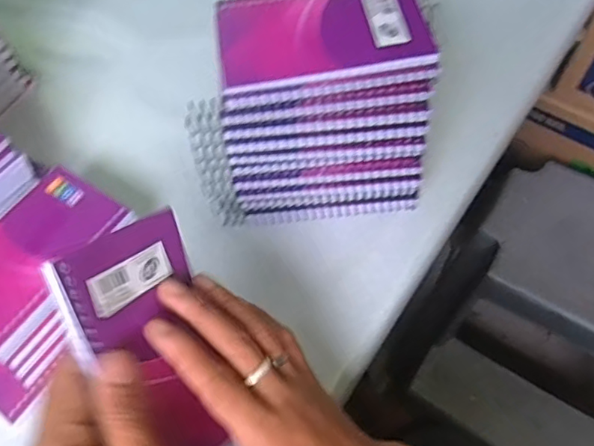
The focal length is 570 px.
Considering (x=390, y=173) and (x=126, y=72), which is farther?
(x=126, y=72)

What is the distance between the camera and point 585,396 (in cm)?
112.7

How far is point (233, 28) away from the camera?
366 millimetres

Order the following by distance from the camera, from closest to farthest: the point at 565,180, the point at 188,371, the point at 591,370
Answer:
1. the point at 188,371
2. the point at 565,180
3. the point at 591,370

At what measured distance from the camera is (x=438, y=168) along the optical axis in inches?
35.23

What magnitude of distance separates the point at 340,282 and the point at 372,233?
4.6cm

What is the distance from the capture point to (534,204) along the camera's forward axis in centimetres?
86.2

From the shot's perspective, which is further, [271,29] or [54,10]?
[54,10]

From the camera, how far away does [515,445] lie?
2.940 feet

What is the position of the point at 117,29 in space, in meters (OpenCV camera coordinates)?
(-0.183, -0.196, 0.566)

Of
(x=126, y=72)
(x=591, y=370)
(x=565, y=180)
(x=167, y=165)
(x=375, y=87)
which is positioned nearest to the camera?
(x=375, y=87)

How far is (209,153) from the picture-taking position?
37.5 cm

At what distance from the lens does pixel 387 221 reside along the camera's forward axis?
432mm

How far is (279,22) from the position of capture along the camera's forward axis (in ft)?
1.20

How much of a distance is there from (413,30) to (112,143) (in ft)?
0.90

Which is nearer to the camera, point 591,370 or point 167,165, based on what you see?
point 167,165

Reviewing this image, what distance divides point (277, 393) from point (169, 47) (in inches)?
14.76

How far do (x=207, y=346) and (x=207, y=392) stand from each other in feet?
0.08

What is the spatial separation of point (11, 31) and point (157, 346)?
18.36 inches

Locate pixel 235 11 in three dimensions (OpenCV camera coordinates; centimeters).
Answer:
(-4.1, -13.9, 37.1)

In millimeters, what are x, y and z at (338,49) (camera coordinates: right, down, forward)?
(25, -106, 349)

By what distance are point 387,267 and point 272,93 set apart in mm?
156

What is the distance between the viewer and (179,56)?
52.7 cm
